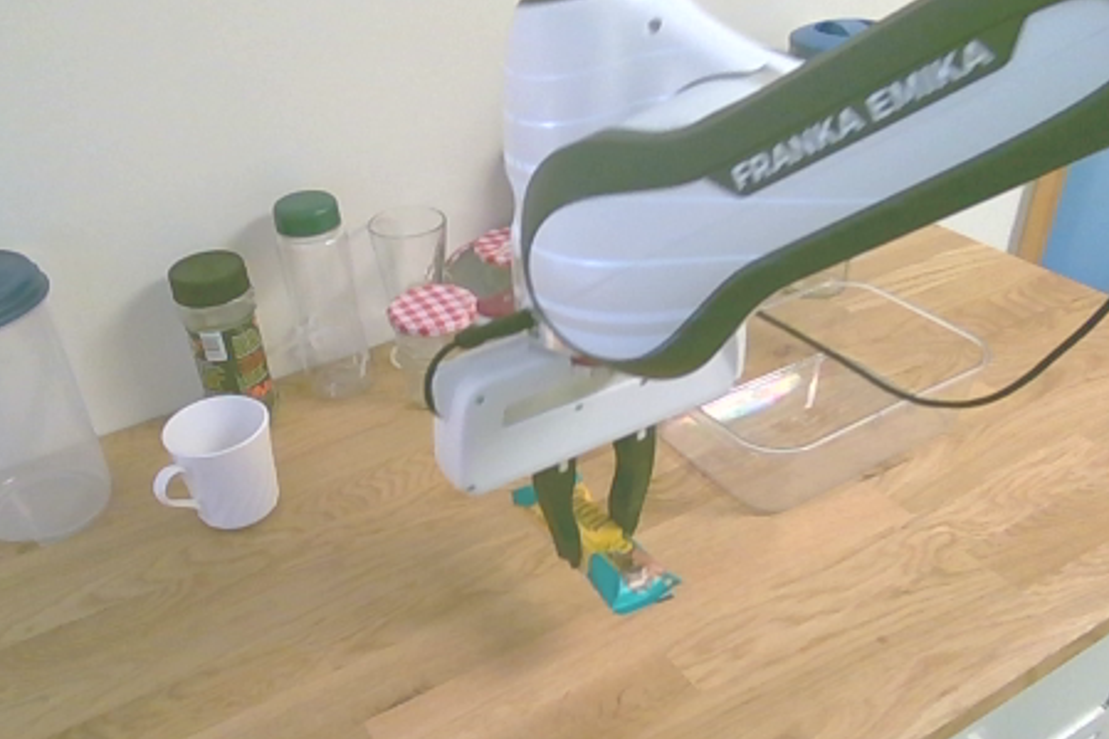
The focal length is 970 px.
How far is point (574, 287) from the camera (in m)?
0.367
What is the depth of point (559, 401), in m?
0.546
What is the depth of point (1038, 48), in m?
0.263
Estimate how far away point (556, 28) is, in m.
0.427
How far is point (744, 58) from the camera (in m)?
0.429
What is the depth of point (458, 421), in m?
0.519
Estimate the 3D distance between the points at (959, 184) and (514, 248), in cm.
25.9
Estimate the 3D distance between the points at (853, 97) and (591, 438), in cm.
30.0
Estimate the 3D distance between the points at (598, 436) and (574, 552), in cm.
9.2
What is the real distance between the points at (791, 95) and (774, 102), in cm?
0.6
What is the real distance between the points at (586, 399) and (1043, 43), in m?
0.320
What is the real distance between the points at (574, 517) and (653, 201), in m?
0.298
